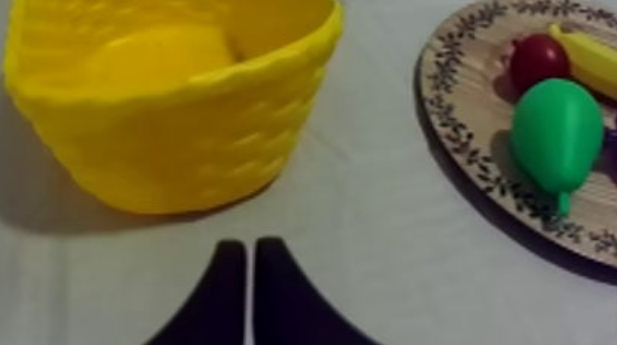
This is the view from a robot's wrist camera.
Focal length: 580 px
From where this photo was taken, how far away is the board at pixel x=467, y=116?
41.3 cm.
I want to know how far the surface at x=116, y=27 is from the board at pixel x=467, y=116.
29.3 cm.
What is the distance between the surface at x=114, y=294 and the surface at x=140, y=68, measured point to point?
20.5 cm.
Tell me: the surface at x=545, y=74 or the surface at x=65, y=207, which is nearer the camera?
The surface at x=65, y=207.
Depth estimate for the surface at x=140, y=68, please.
44.6 cm.
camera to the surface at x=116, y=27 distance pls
46.0 cm.
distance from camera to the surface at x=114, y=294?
31.2 cm.
